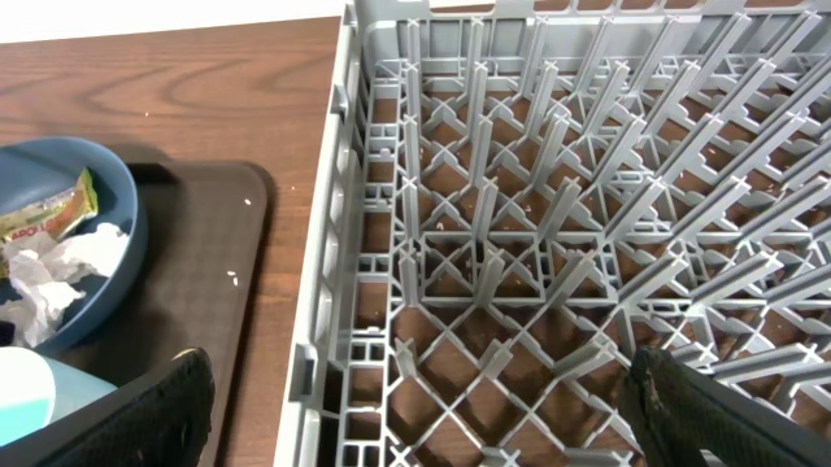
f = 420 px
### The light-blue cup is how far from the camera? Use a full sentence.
The estimated depth of the light-blue cup from the camera is 9.2 inches.

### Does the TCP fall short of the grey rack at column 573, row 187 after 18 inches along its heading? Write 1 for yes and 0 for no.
0

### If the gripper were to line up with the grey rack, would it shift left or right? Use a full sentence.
In the photo, the grey rack is found to the right of the gripper.

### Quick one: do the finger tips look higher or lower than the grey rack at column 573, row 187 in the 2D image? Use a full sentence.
The finger tips are lower in the 2D image.

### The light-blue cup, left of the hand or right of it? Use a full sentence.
The light-blue cup lies to the gripper's left.

